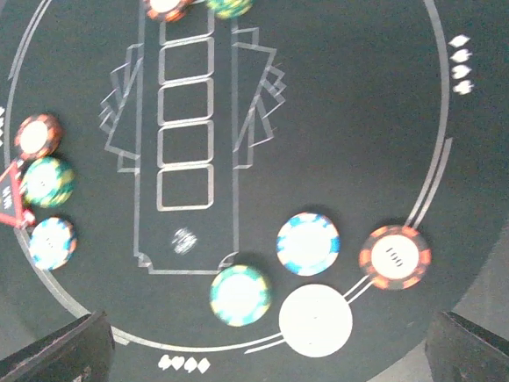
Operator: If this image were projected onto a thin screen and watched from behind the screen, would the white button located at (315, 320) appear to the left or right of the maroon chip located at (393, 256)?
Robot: right
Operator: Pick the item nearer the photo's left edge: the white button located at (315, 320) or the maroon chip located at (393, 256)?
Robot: the white button
